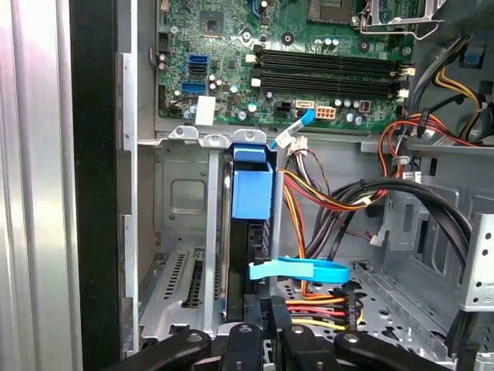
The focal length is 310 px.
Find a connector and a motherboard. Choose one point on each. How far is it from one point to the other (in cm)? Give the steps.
Connector: pixel (323, 112), depth ≈ 29.2 cm
Motherboard: pixel (275, 59), depth ≈ 28.4 cm
Difference across the image ≈ 6.6 cm
Depth difference = 29.2 - 28.4 = 0.8 cm
Distance = √(difference across the image² + depth difference²) = √(6.6² + 0.8²) = 6.6 cm
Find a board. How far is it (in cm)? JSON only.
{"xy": [211, 28], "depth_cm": 28.2}
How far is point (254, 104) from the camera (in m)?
0.288
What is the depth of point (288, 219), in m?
0.326
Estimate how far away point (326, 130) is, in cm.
31.2
